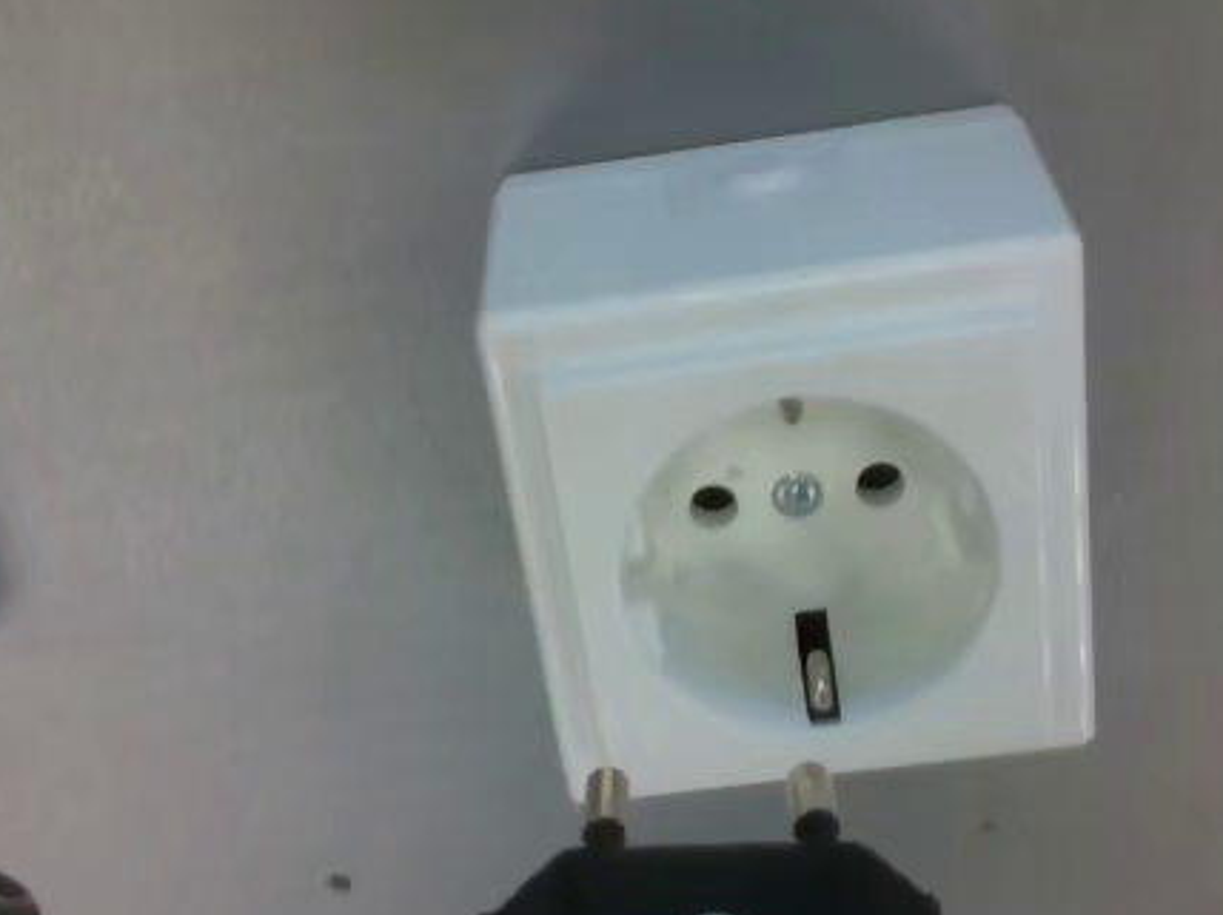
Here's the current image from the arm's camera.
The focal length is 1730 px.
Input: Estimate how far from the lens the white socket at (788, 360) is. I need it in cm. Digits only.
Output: 17.2
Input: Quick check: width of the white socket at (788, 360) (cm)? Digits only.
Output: 5.8
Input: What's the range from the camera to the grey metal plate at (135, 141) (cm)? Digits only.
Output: 21.0
